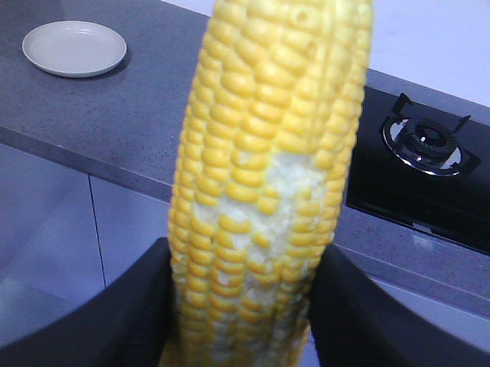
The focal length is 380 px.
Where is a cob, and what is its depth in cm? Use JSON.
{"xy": [272, 112], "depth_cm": 8.3}
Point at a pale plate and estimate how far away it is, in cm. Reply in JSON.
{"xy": [72, 49], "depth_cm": 76.7}
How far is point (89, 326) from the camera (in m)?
0.07
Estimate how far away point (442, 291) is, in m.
0.57
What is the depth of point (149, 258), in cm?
10.2
